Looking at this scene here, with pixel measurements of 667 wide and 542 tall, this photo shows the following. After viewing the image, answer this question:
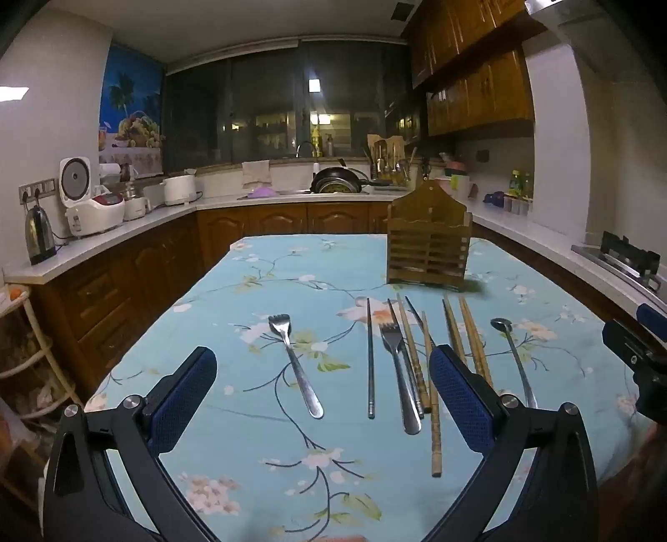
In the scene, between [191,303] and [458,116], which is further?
[458,116]

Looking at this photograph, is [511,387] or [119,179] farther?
[119,179]

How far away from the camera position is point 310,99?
1799mm

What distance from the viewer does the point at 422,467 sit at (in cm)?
14.2

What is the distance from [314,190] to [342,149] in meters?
0.63

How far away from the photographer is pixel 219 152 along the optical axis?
6.436 ft

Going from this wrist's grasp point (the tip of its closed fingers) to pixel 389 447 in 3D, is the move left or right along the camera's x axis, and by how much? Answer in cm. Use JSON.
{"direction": "right", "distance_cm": 5.5}

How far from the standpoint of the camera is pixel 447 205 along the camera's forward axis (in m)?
0.42

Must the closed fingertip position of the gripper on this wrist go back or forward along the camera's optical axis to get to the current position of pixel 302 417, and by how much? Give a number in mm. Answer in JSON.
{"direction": "forward", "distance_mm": 68}

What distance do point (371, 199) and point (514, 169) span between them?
3.112ft

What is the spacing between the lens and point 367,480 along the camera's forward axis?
0.14 metres

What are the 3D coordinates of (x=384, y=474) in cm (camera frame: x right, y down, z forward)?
(4.7, 14.8, 14.3)

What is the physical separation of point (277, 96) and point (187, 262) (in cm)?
155.1

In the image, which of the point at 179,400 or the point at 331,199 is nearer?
the point at 179,400

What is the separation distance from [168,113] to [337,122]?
1.61 metres

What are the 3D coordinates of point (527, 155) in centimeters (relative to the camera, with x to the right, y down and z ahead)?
(117.2, -67.3, 98.8)

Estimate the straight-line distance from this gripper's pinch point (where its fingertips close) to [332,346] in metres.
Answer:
0.17

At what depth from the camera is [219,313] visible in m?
0.36

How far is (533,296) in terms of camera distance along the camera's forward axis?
14.07 inches

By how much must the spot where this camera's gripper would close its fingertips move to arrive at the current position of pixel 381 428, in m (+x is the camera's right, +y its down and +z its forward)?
(0.052, 0.095, 0.054)

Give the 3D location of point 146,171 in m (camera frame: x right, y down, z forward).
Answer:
(-1.489, -0.872, 1.710)

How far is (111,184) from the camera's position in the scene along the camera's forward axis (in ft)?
3.90

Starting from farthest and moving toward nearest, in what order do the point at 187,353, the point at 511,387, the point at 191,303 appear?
the point at 191,303, the point at 187,353, the point at 511,387

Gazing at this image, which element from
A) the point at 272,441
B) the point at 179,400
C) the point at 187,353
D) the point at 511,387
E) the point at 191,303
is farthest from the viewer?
the point at 191,303

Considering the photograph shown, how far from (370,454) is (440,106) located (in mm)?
2088

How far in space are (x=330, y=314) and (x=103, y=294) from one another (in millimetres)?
904

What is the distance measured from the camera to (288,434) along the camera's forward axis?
0.596 feet
